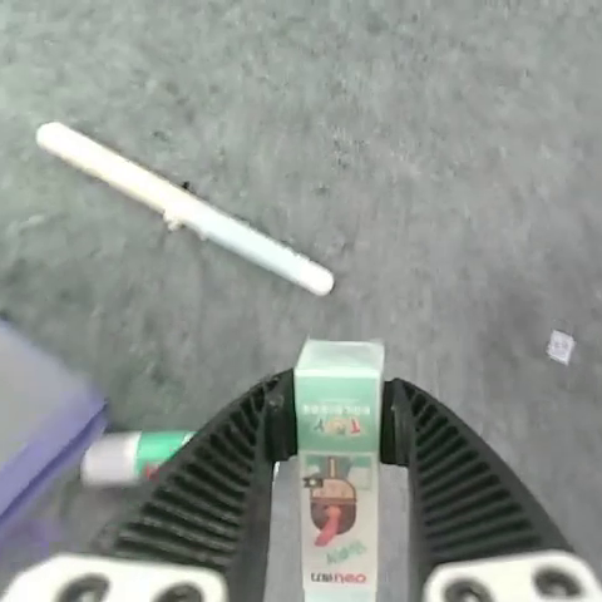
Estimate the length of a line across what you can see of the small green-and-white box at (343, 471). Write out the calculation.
Physical size ≈ 1.8 cm
Edges: (298, 470), (377, 472)
Apparent size = √((377 - 298)² + (472 - 470)²) = 79 px
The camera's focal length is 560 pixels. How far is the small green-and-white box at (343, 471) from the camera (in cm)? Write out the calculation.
Distance = focal length × physical size / apparent size = 560 × 1.8 / 79 = 12.8 cm
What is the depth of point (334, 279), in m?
0.275
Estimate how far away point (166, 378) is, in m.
0.260
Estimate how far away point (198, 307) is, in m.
0.264
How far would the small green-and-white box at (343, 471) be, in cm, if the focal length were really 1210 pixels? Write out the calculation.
Distance = focal length × physical size / apparent size = 1210 × 1.8 / 79 = 27.6 cm
